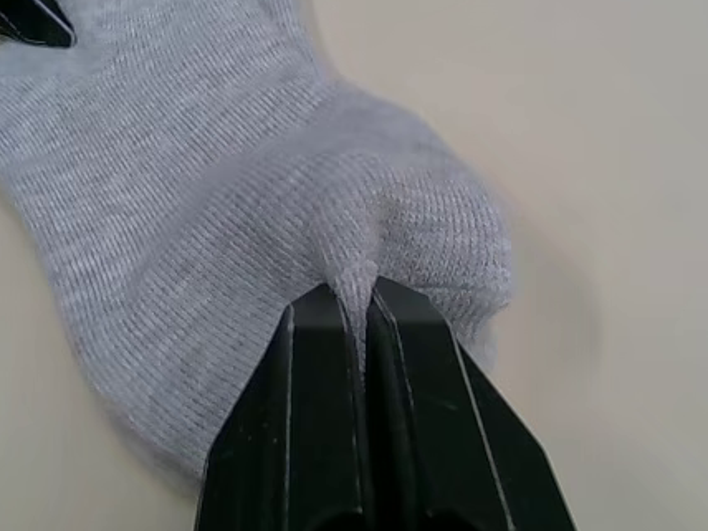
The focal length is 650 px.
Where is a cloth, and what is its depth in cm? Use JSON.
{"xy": [192, 176], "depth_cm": 14.5}
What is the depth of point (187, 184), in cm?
14.4
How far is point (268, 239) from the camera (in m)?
0.112
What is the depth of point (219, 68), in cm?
16.2
